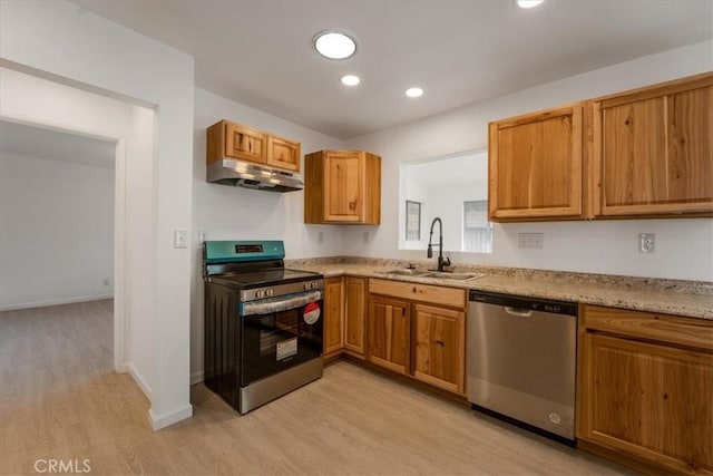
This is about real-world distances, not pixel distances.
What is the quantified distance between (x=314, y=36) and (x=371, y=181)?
1705 millimetres

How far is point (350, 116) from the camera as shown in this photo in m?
3.15

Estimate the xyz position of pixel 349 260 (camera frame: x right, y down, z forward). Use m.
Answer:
(-0.09, 0.29, 3.85)

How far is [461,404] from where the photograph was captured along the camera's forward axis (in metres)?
2.28

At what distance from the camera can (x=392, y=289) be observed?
2615mm

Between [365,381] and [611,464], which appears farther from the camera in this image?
[365,381]

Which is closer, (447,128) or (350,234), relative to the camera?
(447,128)

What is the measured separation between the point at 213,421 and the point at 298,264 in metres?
1.67

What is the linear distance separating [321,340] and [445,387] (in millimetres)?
1090

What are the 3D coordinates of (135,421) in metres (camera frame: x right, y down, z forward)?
(-1.49, 1.23, 2.01)

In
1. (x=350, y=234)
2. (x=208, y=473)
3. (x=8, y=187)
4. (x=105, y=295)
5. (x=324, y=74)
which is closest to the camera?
(x=208, y=473)

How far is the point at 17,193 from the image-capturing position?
493cm

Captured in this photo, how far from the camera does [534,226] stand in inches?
96.9

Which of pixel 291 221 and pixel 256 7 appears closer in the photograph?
pixel 256 7

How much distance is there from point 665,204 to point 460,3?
5.36 ft

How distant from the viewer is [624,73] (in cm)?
211

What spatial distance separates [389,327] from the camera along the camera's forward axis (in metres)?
2.64

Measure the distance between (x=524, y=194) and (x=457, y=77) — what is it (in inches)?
41.3

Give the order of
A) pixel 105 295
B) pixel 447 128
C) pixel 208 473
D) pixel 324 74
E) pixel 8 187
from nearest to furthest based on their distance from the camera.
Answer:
pixel 208 473 → pixel 324 74 → pixel 447 128 → pixel 8 187 → pixel 105 295

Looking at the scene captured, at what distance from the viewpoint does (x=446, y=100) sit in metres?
2.74

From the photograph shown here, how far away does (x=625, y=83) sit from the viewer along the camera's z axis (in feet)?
6.91

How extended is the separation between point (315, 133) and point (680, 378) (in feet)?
11.8

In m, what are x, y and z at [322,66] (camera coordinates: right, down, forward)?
(-0.25, -1.27, 2.21)
